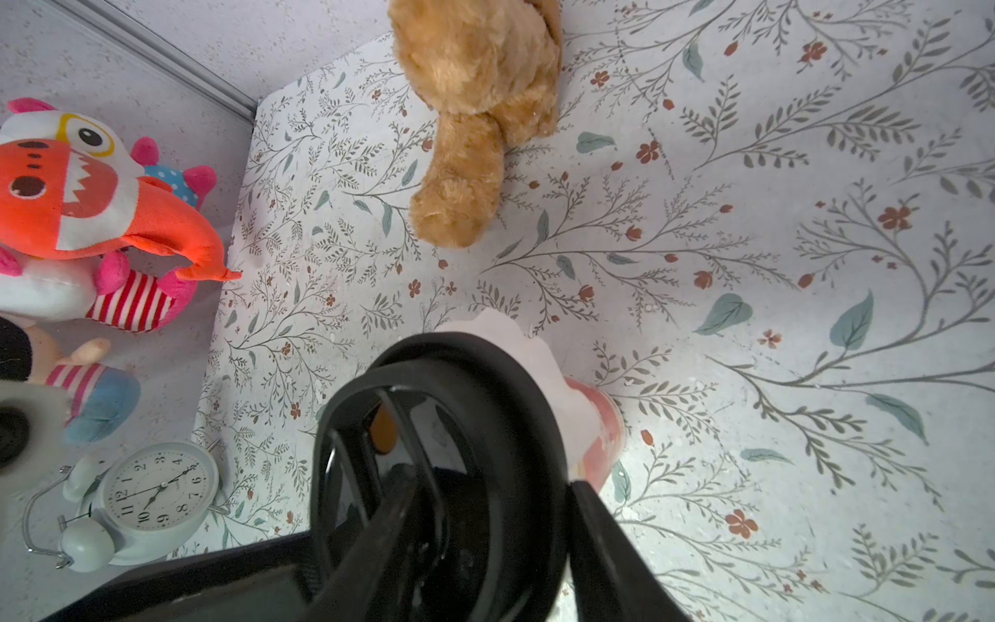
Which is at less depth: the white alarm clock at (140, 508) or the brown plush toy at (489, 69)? the brown plush toy
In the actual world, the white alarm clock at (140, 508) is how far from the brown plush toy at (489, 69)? 54 cm
